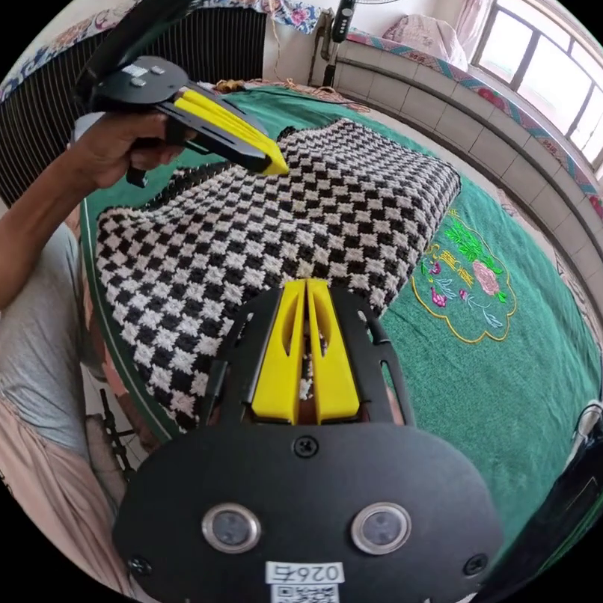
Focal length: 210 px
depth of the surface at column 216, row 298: 13.9 cm.
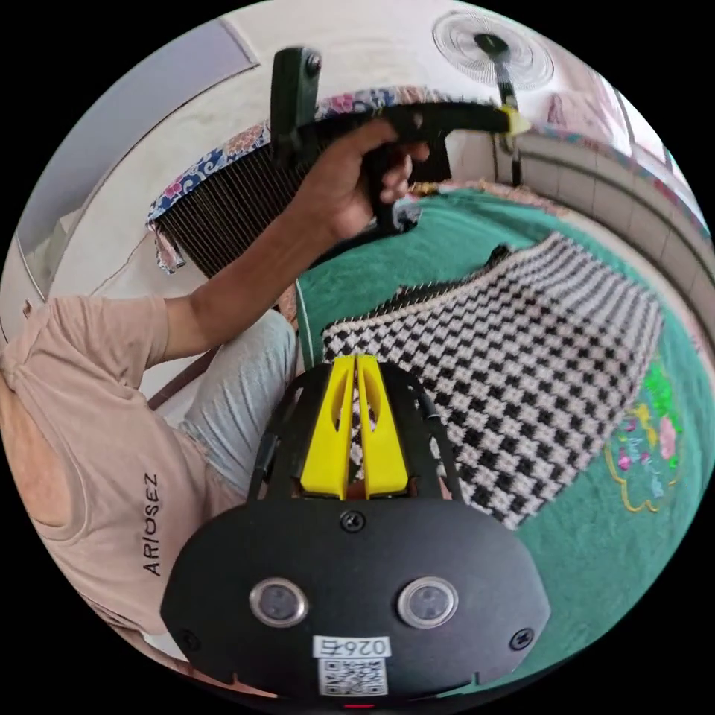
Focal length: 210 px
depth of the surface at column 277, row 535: 4.1 cm.
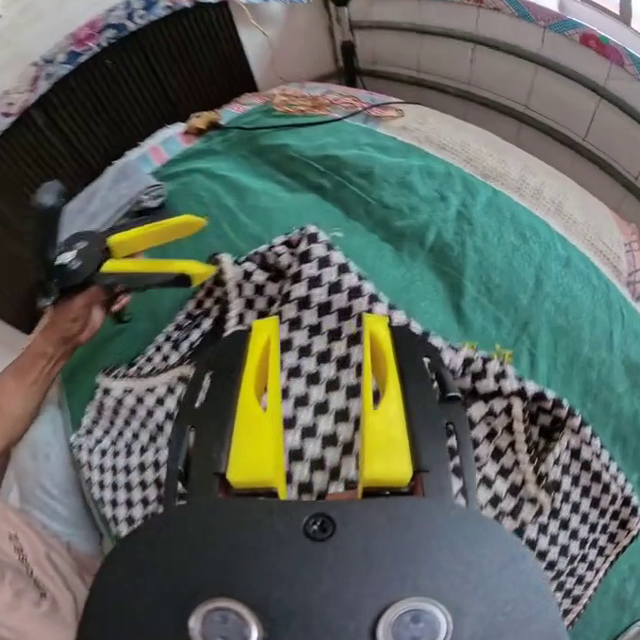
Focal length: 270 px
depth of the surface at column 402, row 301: 27.8 cm.
